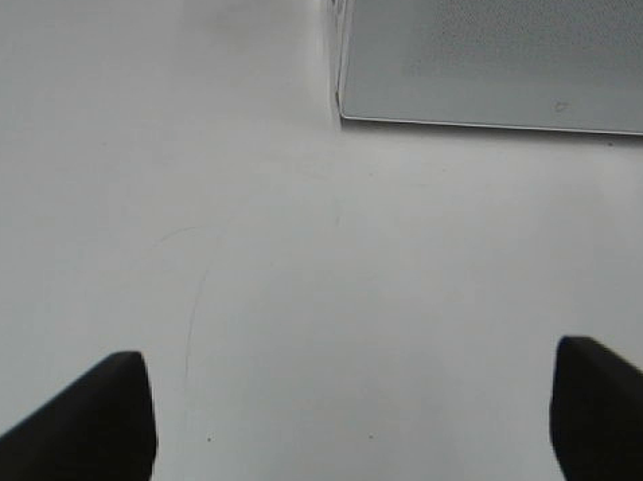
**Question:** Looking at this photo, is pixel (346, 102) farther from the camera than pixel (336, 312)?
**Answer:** Yes

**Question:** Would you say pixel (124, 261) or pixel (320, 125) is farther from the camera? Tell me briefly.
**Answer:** Pixel (320, 125) is farther.

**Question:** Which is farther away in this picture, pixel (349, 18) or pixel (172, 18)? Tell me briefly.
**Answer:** Pixel (172, 18) is further.

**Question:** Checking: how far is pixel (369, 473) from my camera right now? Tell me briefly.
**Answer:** It's 0.355m away.

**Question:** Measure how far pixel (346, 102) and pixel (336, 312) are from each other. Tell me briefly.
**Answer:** Estimated: 0.183m.

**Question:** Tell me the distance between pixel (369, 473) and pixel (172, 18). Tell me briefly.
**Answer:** Estimated: 0.470m.

